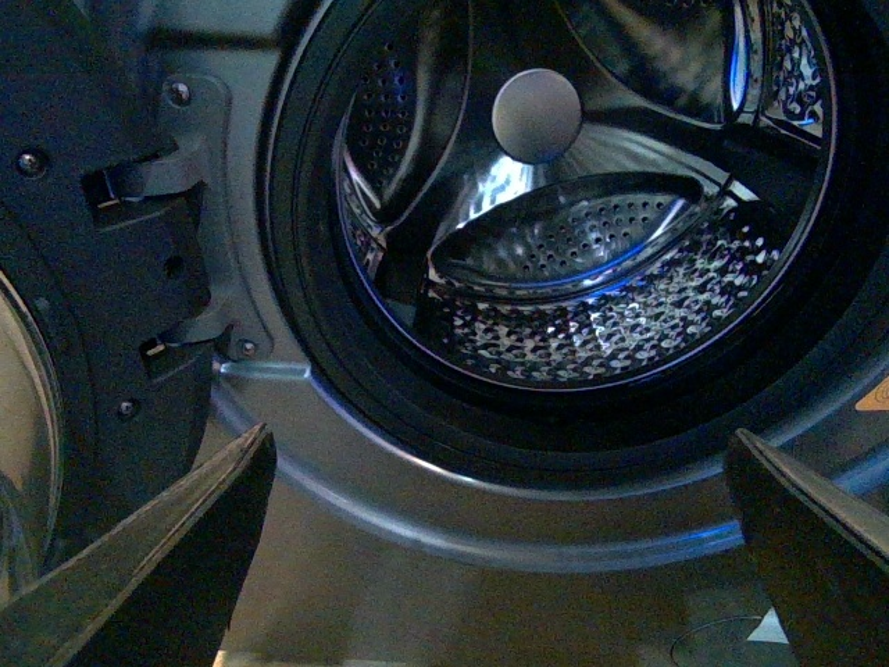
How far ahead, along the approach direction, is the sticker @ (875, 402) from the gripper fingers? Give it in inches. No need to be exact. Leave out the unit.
8
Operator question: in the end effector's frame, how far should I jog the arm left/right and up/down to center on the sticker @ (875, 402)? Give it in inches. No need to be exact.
right: 11, then down: 6
